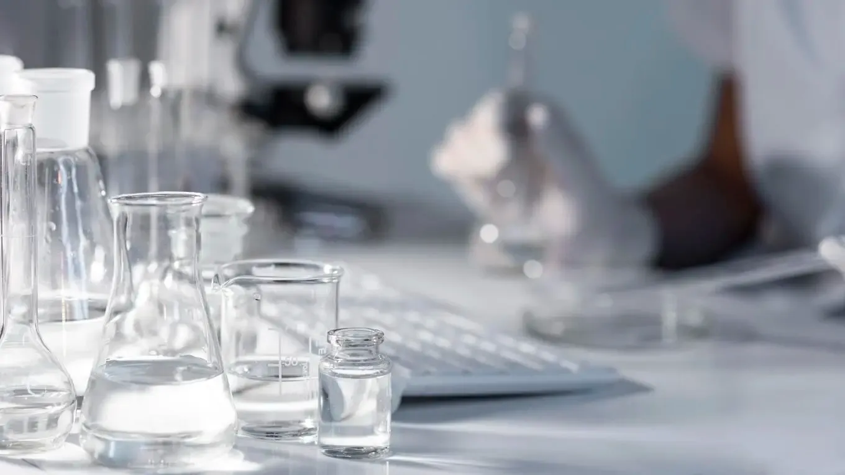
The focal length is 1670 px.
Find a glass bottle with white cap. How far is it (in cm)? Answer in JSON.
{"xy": [70, 220], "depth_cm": 72.4}
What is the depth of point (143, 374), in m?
0.650
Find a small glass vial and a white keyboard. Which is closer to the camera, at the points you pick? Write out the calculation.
Small glass vial: at (354, 395), depth ≈ 67.7 cm
White keyboard: at (458, 348), depth ≈ 84.5 cm
Depths: 67.7 < 84.5
Closer to the camera: small glass vial
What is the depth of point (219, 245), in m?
0.775
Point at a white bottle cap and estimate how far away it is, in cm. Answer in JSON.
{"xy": [61, 107], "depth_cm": 70.6}
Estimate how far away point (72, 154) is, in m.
0.722
